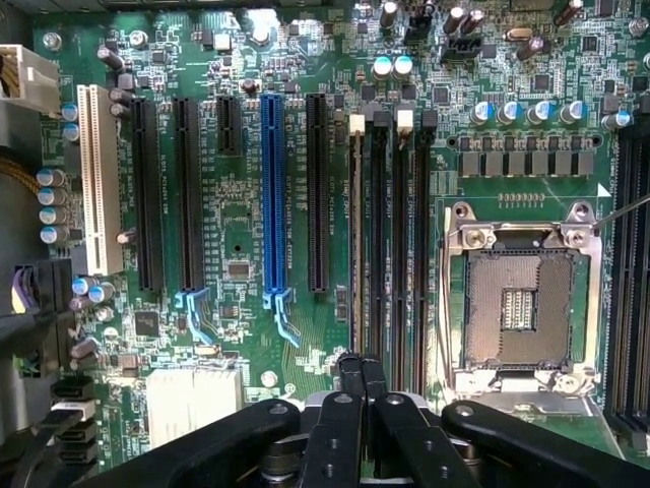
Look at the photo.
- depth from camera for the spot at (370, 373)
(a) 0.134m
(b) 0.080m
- a
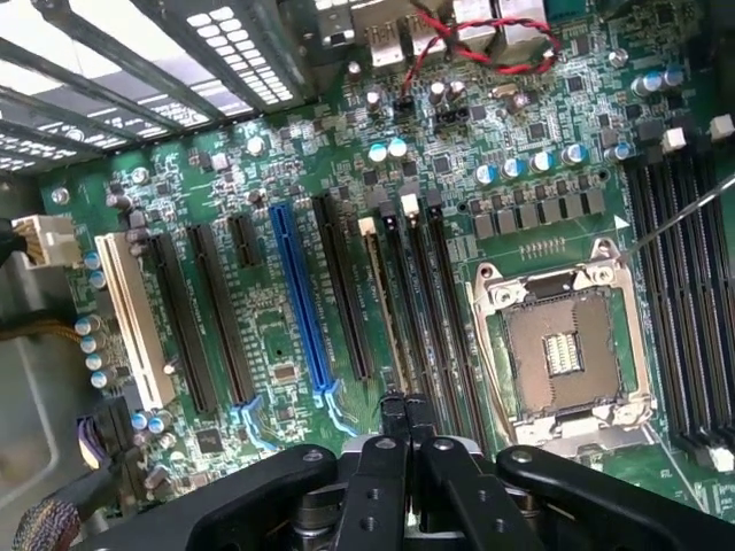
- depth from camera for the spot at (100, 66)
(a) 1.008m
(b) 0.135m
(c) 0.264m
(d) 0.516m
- b
